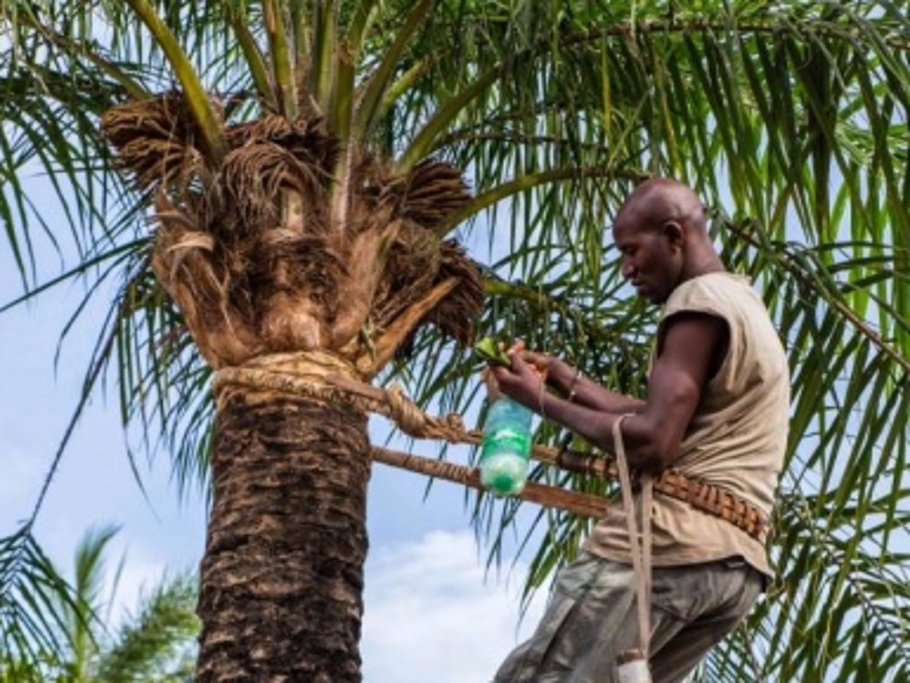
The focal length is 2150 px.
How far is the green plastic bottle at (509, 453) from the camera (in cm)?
453.1
